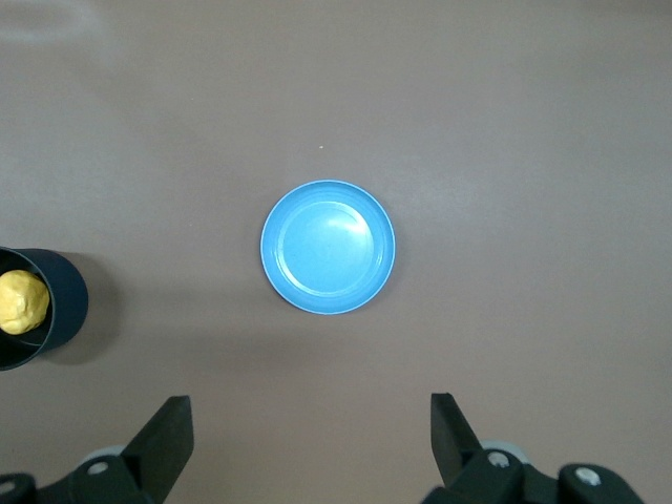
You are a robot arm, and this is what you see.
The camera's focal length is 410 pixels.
camera-to-potato seen at (21, 300) distance ... 22.7 in
camera-to-pot seen at (58, 305) distance ... 21.8 in
the pot seen at (58, 305) → the potato seen at (21, 300) length ... 2.8 in
farther object (the point at (540, 163) | the point at (481, 479)) ... the point at (540, 163)
range the point at (481, 479) to the point at (127, 46) ... 28.5 in
